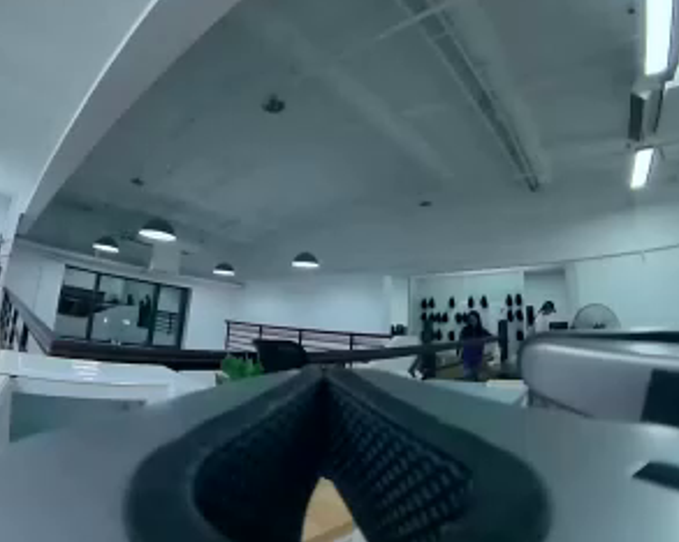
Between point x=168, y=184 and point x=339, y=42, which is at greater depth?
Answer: Probably point x=168, y=184.
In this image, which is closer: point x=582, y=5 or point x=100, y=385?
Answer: Point x=100, y=385 is in front.
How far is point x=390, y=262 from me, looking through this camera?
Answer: Point x=390, y=262 sits about 17.4 feet away.
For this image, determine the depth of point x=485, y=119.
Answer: It's about 10.3 feet away.
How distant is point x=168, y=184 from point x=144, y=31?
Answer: I get 11.6 feet.
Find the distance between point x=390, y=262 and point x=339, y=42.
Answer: That's roughly 11.6 feet.
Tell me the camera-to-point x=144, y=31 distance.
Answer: Somewhere near 3.3 feet.
